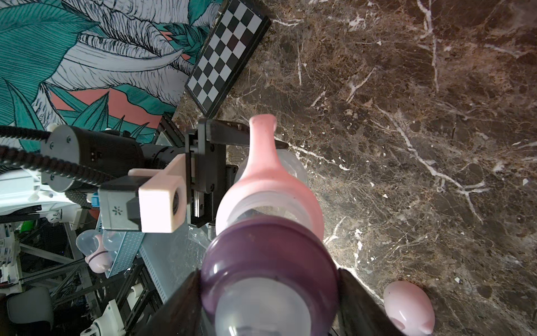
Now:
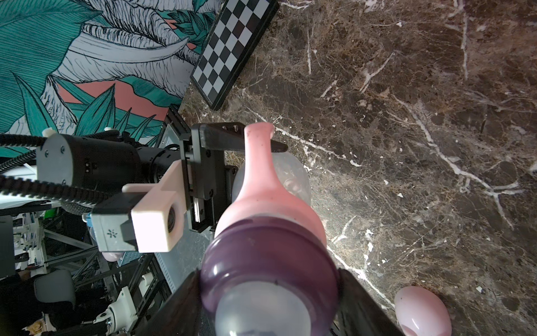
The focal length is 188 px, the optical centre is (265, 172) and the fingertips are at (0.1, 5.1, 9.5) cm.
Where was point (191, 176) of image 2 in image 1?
[194, 169]
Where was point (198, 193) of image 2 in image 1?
[200, 186]
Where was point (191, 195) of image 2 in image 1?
[192, 188]
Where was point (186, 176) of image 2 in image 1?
[189, 169]
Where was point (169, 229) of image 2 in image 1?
[173, 211]
